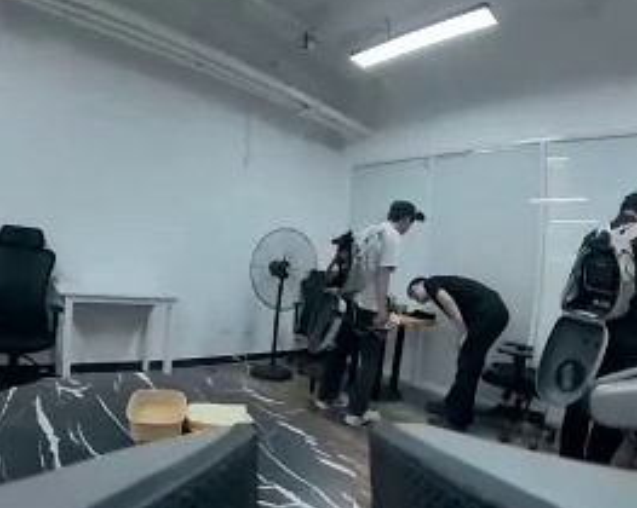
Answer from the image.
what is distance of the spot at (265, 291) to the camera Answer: It's about 3.39m away.
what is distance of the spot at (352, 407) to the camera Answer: It's about 2.56m away.
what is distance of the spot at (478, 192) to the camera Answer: It's about 3.32m away.
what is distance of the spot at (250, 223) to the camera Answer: It's about 3.65m away.
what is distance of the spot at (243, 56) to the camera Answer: It's about 3.34m away.
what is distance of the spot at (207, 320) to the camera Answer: It's about 3.36m away.
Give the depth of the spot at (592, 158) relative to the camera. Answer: 2.64m, roughly.
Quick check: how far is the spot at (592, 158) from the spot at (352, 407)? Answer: Best guess: 2.83m.
